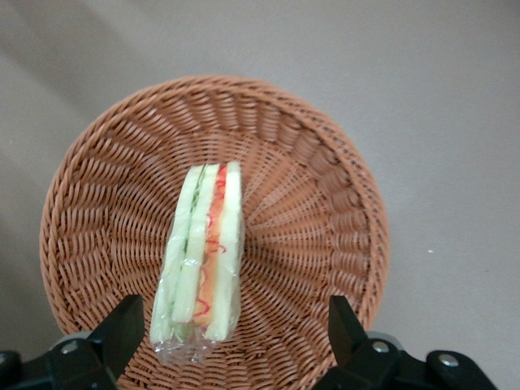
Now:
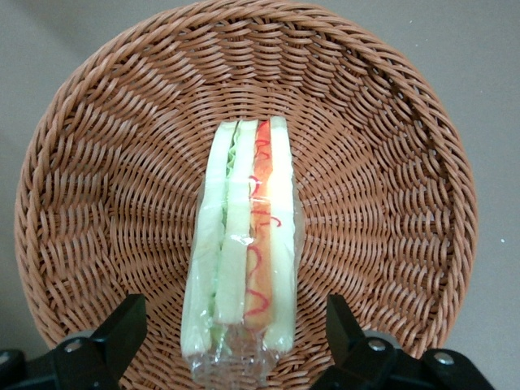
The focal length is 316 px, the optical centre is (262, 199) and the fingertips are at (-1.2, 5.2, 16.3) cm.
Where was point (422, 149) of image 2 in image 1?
[346, 185]
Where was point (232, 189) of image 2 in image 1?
[193, 224]
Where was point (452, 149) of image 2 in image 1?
[368, 187]
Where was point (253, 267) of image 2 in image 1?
[202, 283]
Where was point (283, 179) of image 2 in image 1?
[231, 215]
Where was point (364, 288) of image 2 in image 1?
[312, 292]
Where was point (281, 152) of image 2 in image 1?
[232, 193]
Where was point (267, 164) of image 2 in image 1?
[220, 204]
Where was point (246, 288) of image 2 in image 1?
[196, 298]
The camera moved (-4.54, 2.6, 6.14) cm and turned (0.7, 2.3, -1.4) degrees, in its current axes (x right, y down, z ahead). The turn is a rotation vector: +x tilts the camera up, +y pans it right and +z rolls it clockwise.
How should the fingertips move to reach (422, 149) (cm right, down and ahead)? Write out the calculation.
In image 1: (346, 185)
Lens distortion: small
With the camera's turn undone = (346, 185) rotated by (-0.7, -2.3, 1.4) degrees = (333, 191)
Disparity in x = 333 - 422 = -89 px
Pixels from centre = 333 - 262 = 71 px
Depth = (focal length * move right - pixels from centre * move ahead) / disparity = (316 * (-4.54) - 71 * 6.14) / (-89) = (-1434.64 - 435.94) / (-89) = -1870.58 / (-89) = 21.0 cm
Right of the camera = (x - centre x) * depth / focal length = (422 - 262) * 21.0 / 316 = 10.6 cm
Down from the camera = (y - centre y) * depth / focal length = (149 - 199) * 21.0 / 316 = -3.3 cm
From the fingertips = (right, down, depth) - fingertips = (10.6, -3.3, 21.0) - (-1.2, 5.2, 16.3) = (11.8, -8.5, 4.7) cm
Between the fingers? no
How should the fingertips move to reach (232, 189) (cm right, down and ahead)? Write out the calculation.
In image 1: (193, 224)
Lens distortion: small
With the camera's turn undone = (193, 224) rotated by (-0.7, -2.3, 1.4) degrees = (179, 226)
Disparity in x = 179 - 232 = -53 px
Pixels from centre = 179 - 262 = -83 px
Depth = (focal length * move right - pixels from centre * move ahead) / disparity = (316 * (-4.54) - (-83) * 6.14) / (-53) = (-1434.64 - (-509.62)) / (-53) = -925.02 / (-53) = 17.5 cm
Right of the camera = (x - centre x) * depth / focal length = (232 - 262) * 17.5 / 316 = -1.7 cm
Down from the camera = (y - centre y) * depth / focal length = (189 - 199) * 17.5 / 316 = -0.6 cm
From the fingertips = (right, down, depth) - fingertips = (-1.7, -0.6, 17.5) - (-1.2, 5.2, 16.3) = (-0.5, -5.8, 1.2) cm
Between the fingers? no
